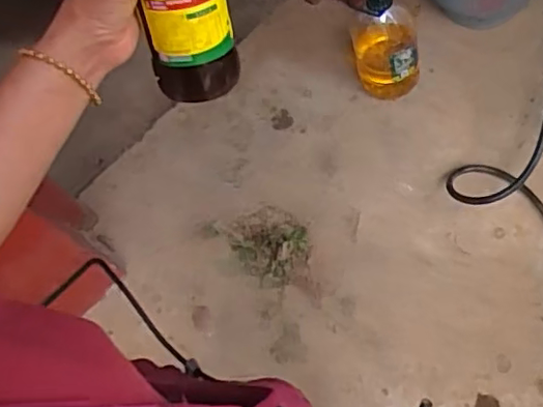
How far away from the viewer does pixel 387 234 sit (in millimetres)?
1417

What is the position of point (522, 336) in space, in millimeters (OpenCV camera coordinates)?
(526, 280, 1247)

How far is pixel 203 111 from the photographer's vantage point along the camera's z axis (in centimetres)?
162.7

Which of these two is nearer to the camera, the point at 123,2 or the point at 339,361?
the point at 123,2

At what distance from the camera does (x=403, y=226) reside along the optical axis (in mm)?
1412

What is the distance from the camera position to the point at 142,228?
1.56 metres

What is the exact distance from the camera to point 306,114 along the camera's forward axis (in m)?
1.58

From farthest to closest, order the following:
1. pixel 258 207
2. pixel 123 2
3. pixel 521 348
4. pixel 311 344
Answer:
1. pixel 258 207
2. pixel 311 344
3. pixel 521 348
4. pixel 123 2

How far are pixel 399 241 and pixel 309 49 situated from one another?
60.6 cm

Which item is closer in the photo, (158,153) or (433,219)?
(433,219)

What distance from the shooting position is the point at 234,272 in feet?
4.85

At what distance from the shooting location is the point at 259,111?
5.266 ft

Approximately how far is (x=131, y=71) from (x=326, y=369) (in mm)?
898

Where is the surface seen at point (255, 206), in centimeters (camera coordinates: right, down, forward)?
(-3.3, 0.2, 152.9)

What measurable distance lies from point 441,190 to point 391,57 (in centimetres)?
33.8

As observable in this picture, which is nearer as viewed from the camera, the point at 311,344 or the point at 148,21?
the point at 148,21

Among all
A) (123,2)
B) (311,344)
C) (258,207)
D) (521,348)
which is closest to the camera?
(123,2)

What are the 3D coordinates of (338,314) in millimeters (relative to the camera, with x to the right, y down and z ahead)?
(153, 238, 1381)

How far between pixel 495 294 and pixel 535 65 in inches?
23.38

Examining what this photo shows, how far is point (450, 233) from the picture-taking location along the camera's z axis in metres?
1.36

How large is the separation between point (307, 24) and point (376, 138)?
428 mm

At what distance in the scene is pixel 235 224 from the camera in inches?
58.97

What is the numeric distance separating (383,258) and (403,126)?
33.9 centimetres
